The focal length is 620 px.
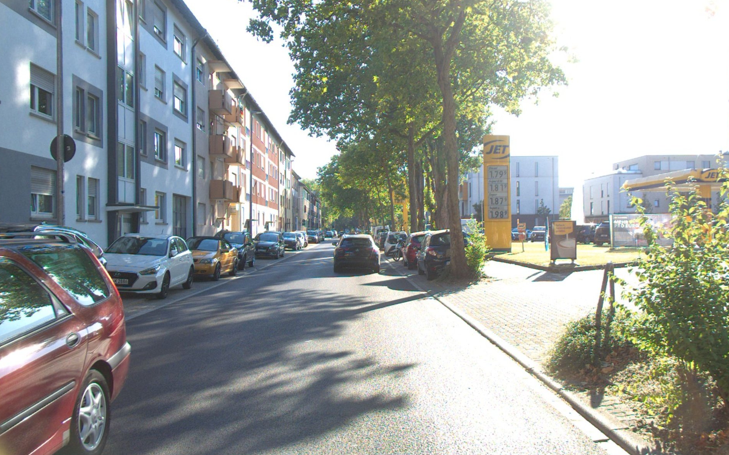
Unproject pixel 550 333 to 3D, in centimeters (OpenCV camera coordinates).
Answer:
(269, 147, 903)

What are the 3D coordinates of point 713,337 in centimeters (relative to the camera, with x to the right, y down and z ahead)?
(252, 76, 449)

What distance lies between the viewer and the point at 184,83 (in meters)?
33.7

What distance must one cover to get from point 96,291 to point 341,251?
18676mm

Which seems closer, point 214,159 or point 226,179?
point 214,159

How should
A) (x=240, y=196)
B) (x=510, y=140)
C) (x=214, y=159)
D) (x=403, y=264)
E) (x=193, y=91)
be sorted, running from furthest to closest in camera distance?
(x=240, y=196)
(x=214, y=159)
(x=193, y=91)
(x=510, y=140)
(x=403, y=264)

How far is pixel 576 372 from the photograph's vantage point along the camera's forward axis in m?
6.57

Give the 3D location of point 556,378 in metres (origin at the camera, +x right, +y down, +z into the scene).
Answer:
(2.02, 1.52, 6.56)

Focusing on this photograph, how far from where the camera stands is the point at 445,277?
18.4 m

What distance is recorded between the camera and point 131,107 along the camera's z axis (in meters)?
25.1

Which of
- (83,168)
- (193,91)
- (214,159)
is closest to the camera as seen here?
(83,168)

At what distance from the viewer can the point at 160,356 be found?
309 inches

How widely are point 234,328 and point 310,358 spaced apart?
276 centimetres

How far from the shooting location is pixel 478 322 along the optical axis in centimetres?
1050

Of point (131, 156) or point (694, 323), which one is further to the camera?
point (131, 156)

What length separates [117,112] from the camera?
2328cm

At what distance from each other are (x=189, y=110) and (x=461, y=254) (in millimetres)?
21948

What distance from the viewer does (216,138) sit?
3942 centimetres

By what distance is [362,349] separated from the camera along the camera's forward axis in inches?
320

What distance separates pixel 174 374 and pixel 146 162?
22272mm

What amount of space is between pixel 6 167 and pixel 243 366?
1262cm

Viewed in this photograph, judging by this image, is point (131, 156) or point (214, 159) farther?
point (214, 159)

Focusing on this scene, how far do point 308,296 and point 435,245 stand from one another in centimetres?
637
